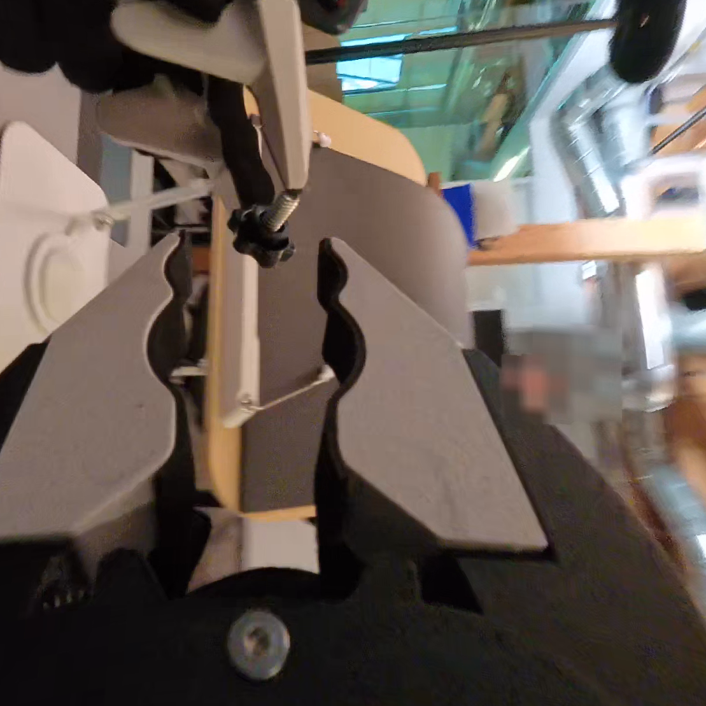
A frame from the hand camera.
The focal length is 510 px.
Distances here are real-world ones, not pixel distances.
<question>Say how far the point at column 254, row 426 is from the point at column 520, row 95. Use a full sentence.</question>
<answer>The 3D distance between the point at column 254, row 426 and the point at column 520, row 95 comes to 5183 millimeters.</answer>
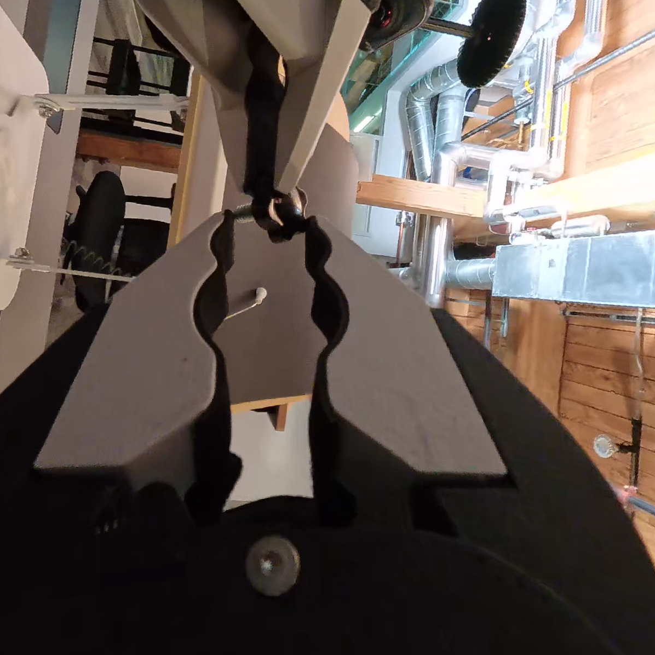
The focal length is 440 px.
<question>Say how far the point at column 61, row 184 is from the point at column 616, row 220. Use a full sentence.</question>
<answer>The 3D distance between the point at column 61, row 184 and the point at column 616, row 220 comes to 2941 millimeters.</answer>
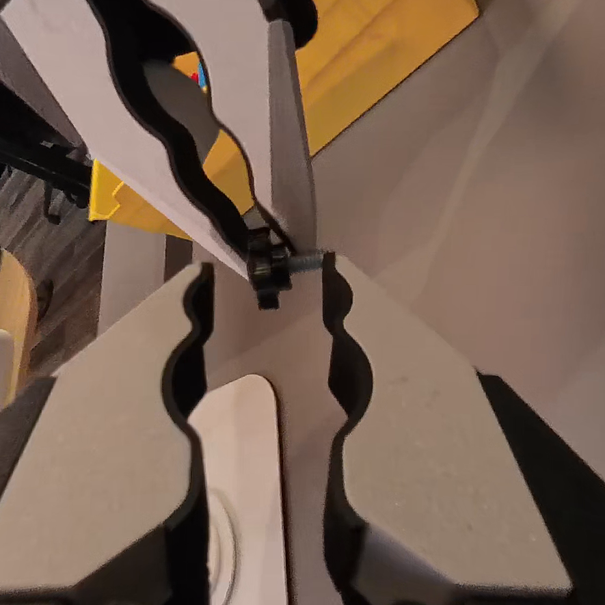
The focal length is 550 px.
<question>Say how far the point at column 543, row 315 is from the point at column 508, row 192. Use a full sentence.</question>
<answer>The 3D distance between the point at column 543, row 315 and the point at column 508, row 192 comes to 67 millimeters.</answer>
